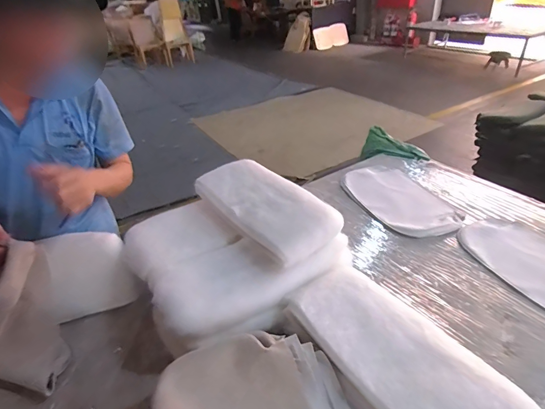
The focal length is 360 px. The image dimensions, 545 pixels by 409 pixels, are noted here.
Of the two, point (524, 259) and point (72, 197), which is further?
point (524, 259)

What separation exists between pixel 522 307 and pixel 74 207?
1.067 meters

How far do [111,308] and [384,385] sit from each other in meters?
0.711

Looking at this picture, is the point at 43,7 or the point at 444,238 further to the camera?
the point at 444,238

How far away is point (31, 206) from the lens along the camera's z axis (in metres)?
0.880

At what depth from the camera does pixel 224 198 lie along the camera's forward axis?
3.314 ft

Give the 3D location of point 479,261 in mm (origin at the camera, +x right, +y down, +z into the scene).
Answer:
(588, 161, 1009)

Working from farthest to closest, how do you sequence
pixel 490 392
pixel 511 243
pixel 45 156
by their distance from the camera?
pixel 511 243 → pixel 45 156 → pixel 490 392

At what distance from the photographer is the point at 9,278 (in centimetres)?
65.0

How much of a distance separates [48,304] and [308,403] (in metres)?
0.659

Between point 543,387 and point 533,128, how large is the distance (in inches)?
59.23

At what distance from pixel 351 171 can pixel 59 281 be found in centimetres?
110.9

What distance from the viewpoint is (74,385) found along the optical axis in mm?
772

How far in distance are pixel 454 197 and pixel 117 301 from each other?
3.803 ft

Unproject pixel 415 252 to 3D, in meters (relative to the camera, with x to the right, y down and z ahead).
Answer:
(0.424, 0.142, 1.057)

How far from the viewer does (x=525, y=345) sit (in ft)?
2.533

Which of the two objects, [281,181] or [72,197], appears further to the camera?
[281,181]

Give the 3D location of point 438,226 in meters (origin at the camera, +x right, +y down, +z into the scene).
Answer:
(0.531, 0.069, 1.139)

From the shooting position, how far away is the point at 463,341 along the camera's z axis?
789 mm

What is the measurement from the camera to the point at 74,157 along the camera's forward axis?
2.902 feet

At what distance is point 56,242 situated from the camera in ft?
2.770

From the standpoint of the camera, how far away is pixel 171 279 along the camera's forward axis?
81.2 cm

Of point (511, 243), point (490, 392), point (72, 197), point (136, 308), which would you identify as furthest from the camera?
point (511, 243)
